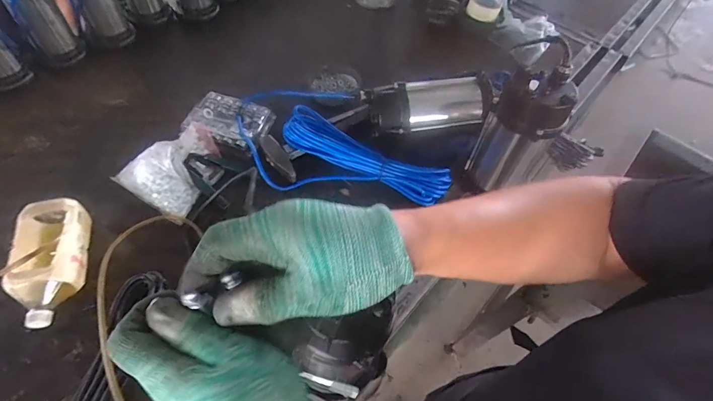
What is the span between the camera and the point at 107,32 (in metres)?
0.990

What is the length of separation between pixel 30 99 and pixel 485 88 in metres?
1.063

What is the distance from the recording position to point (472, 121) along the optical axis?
82.3 cm

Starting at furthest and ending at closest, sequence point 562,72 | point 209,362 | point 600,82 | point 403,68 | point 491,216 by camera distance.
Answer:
point 403,68 > point 600,82 > point 562,72 > point 491,216 > point 209,362

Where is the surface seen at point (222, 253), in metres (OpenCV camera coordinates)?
(-0.084, 0.033, 0.236)

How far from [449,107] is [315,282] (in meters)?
0.694

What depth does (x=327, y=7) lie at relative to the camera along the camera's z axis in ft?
4.318

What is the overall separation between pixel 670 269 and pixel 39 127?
111.1 centimetres

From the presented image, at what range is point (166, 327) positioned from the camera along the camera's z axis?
0.235 meters

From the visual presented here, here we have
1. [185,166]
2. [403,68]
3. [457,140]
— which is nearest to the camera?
[185,166]

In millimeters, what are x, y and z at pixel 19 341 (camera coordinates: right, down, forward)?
(-530, 221, 594)

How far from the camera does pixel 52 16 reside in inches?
34.94

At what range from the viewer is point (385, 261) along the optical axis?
9.25 inches

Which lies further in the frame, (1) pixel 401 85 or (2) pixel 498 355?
(2) pixel 498 355

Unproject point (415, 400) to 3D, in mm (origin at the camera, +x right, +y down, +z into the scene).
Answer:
(210, 710, 1344)

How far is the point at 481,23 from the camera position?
109.3 cm

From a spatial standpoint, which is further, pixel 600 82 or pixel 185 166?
pixel 600 82

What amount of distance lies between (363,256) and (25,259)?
2.128ft

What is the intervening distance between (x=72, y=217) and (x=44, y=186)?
0.148 meters

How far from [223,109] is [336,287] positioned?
0.769 meters

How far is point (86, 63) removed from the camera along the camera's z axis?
3.240ft

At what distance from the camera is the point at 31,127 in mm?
847

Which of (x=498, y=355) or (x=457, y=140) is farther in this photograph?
(x=498, y=355)
